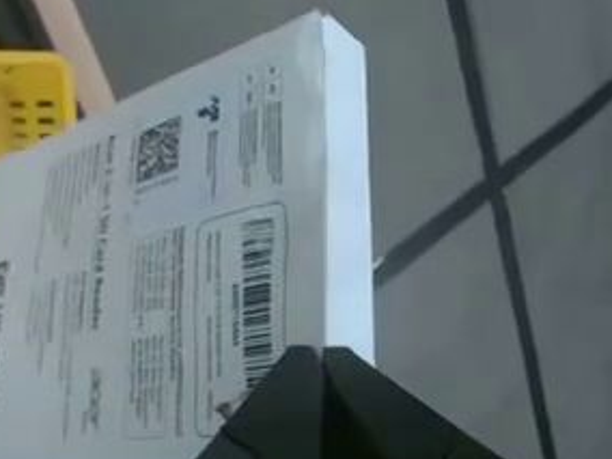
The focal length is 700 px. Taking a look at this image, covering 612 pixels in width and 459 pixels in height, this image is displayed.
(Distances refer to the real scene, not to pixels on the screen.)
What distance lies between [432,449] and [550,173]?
2264 millimetres

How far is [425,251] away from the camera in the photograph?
186.6 cm

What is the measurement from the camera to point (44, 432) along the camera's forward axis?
14.7cm

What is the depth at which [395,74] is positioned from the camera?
5.582 ft

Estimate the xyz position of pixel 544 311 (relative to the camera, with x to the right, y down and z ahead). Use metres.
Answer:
(0.760, 0.266, 2.306)

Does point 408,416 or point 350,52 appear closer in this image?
point 408,416

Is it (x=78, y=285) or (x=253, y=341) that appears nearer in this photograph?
(x=253, y=341)

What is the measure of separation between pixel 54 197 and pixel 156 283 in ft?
0.160

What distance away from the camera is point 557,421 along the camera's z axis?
2462mm

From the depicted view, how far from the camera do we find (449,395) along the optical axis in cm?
202.5

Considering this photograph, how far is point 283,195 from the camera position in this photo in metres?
0.127

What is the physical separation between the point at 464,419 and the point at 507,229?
0.573 metres

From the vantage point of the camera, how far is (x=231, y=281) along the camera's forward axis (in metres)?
0.128

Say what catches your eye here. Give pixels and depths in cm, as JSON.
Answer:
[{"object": "white printed box", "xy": [154, 281], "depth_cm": 14.1}]

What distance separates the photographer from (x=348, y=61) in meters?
0.135

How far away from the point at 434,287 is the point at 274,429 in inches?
73.67

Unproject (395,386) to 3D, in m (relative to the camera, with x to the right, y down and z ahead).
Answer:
(0.011, 0.020, 0.089)

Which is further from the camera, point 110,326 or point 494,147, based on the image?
point 494,147
